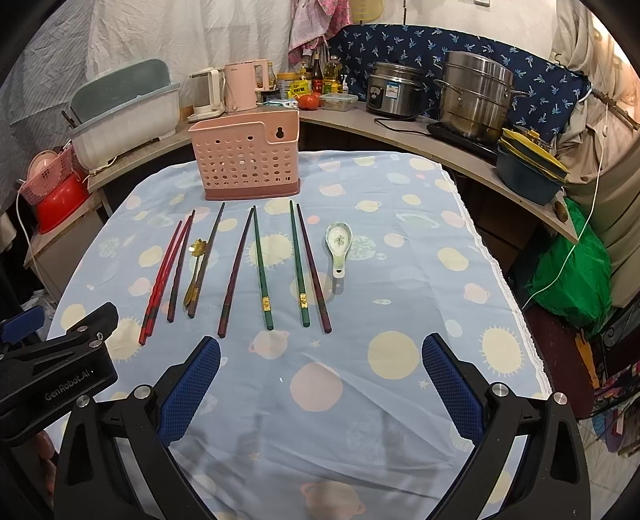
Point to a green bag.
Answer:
(574, 273)

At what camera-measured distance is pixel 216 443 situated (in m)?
0.161

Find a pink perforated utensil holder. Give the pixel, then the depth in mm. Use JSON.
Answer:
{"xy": [247, 160], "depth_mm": 384}

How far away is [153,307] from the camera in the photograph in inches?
10.32

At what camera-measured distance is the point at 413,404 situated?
18.8 cm

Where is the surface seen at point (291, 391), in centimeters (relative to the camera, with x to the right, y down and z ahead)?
(-2.7, 11.8, 20.3)

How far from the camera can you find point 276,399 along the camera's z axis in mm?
197

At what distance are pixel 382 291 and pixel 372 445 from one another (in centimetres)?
17.1

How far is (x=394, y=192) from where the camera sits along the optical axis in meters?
0.441

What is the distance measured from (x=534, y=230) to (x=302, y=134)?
3.324 ft

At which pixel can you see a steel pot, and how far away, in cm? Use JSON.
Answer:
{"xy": [474, 95], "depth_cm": 57.0}

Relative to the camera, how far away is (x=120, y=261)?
0.322 metres

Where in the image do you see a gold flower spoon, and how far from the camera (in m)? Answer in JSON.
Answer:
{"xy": [194, 271], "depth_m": 0.312}

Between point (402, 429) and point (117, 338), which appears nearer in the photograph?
point (402, 429)

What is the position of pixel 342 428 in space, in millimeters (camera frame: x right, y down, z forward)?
(19, 143, 177)

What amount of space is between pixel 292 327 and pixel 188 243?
22.3cm

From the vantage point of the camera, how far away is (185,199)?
1.432 feet

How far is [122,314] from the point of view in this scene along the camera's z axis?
25.2 centimetres

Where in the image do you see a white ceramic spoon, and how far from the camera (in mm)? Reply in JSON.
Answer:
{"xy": [339, 246], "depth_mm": 342}

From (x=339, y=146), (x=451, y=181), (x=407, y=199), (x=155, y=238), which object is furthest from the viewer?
(x=339, y=146)

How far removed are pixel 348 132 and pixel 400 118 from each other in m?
0.277

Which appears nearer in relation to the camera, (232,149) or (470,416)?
(470,416)

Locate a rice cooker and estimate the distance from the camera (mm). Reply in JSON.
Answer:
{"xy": [395, 93], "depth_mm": 844}
